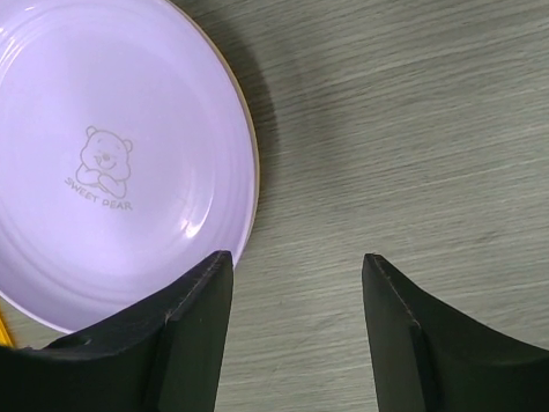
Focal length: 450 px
**Find the real distance, not the image one, between the surface at (408, 82) and the lilac plate at (82, 138). I need it in centimetres. Digits only.**
18.1

**Please compute the straight-line distance between the surface at (14, 66) and the surface at (432, 51). I need it in centimetres. Digits only.**
22.4

**Which of the surface at (432, 51) and the lilac plate at (82, 138) is at the front, depth-wise?**
surface at (432, 51)

**Is the distance from the camera to the surface at (445, 82) smaller than the distance from the camera to the surface at (347, 307)? Reply YES or NO.**
YES

**What's the camera depth reading for the surface at (314, 108)? I need it in centimetres. Digits only.**
24.3

